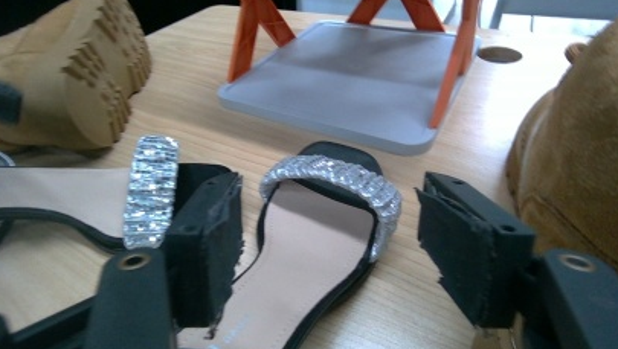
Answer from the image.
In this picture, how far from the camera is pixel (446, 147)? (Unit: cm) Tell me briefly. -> Along the camera's viewing axis, pixel (446, 147) is 29.1 cm out.
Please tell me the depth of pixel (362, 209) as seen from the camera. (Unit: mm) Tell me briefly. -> The range from the camera to pixel (362, 209) is 222 mm.
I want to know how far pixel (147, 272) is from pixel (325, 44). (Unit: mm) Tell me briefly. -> The distance from pixel (147, 272) to pixel (325, 44) is 439 mm.
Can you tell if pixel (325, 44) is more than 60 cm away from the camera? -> no
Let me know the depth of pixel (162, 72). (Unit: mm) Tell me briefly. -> The distance between the lens and pixel (162, 72) is 455 mm.
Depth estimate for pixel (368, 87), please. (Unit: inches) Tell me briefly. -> Along the camera's viewing axis, pixel (368, 87) is 14.2 in out.
